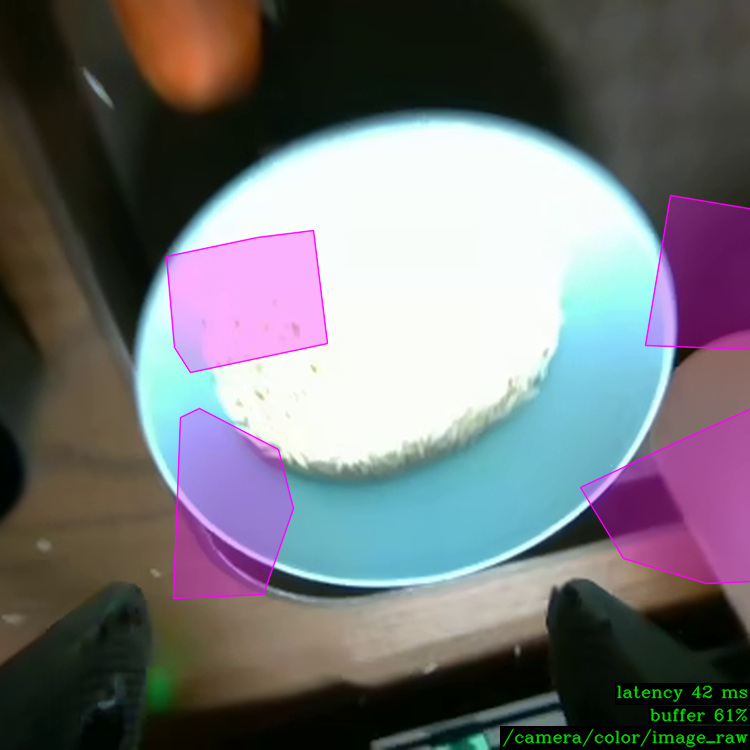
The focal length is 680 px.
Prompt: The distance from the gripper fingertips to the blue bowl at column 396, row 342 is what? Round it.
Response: 10 cm

